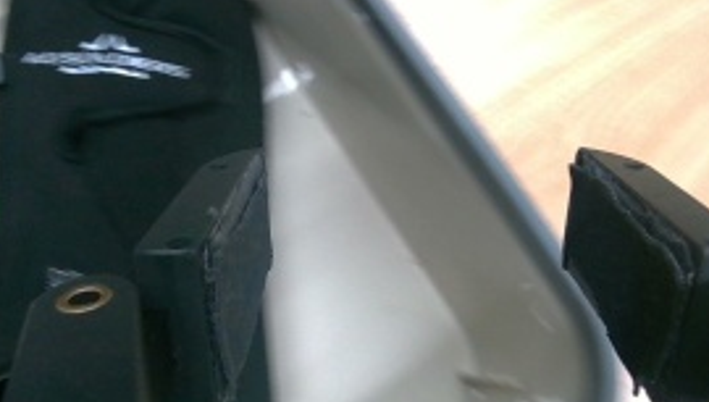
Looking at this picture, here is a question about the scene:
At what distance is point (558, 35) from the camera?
0.271m

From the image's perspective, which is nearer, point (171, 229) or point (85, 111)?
point (171, 229)

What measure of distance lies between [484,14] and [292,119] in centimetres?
10.8

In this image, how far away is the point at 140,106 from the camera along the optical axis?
19.6 centimetres

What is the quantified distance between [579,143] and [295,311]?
148mm

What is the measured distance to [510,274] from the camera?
168 millimetres

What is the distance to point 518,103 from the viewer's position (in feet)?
0.848

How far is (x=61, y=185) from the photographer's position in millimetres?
187

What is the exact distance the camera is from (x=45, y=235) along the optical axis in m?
0.186

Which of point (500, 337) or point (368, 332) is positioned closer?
point (500, 337)

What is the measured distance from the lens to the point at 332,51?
204 millimetres

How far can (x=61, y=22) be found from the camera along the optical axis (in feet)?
0.648

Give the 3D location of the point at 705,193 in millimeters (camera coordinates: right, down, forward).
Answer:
(166, -4, 260)

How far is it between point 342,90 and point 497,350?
114 millimetres

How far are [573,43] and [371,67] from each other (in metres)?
0.142

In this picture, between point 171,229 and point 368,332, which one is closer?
point 171,229

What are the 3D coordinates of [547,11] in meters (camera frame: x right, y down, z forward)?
(0.095, -0.093, 0.274)

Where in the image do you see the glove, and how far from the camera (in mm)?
(106, 124), 193 mm
